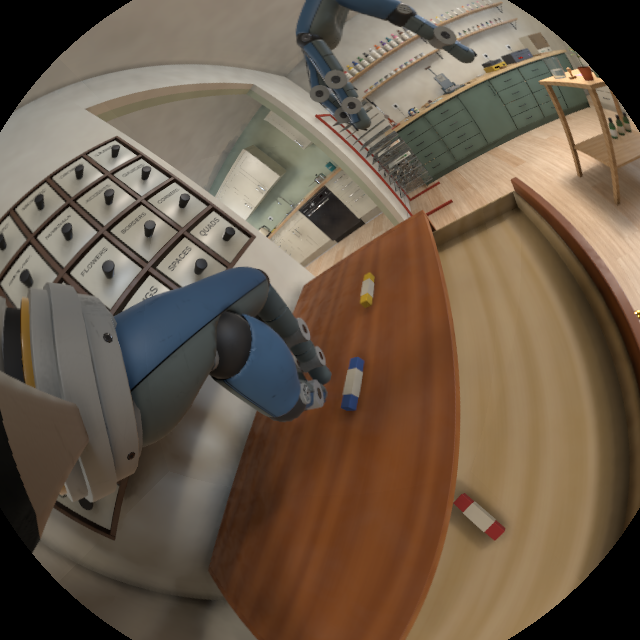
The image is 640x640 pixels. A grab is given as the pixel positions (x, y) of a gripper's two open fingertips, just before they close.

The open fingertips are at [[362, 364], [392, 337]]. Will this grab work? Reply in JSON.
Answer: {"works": false, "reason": "finger_hits_object"}

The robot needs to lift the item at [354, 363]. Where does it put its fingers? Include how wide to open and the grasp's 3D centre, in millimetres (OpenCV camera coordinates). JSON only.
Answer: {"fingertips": [[340, 398], [370, 373]], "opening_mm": 53, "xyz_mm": [45, 85, 274]}

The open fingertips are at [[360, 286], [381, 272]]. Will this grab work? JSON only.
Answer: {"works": true}

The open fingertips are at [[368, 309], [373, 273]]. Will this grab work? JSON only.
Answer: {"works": true}

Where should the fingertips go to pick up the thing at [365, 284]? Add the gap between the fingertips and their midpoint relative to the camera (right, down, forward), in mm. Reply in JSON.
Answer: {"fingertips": [[357, 297], [382, 286]], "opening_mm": 53, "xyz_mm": [84, -47, 370]}

